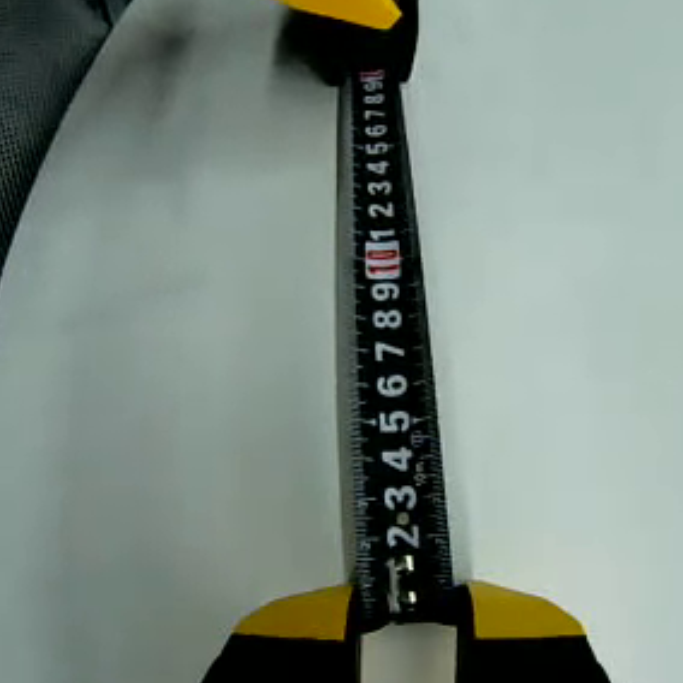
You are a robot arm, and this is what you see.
Question: How wide does the hand have to open to take the black tape measure? Write numbers in words.
Answer: Two centimetres.

